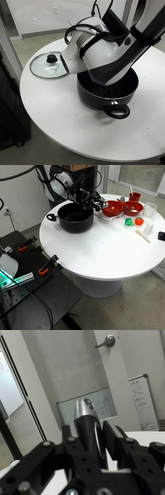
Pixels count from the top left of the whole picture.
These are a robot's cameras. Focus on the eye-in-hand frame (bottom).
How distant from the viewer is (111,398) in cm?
175.2

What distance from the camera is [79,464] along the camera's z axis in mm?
94

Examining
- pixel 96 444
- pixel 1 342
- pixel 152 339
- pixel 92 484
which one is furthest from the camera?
pixel 152 339

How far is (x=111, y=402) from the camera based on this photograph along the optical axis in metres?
1.770

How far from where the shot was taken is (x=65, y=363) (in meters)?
1.586

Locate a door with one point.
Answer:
(70, 364)

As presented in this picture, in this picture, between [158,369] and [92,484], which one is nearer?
[92,484]

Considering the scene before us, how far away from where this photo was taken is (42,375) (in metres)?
1.607

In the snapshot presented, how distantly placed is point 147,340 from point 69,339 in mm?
708

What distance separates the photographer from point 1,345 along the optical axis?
53.55 inches

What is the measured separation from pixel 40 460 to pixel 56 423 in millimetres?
1583

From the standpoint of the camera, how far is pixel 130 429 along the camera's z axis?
5.982ft

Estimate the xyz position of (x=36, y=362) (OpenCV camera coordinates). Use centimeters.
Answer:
(-43.8, -47.1, 154.7)

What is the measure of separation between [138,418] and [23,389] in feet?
4.062

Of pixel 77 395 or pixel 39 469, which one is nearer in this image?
pixel 39 469

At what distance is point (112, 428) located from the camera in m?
0.155

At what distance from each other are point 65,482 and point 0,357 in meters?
4.362

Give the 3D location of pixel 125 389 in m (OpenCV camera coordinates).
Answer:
(0.402, -0.215, 1.662)
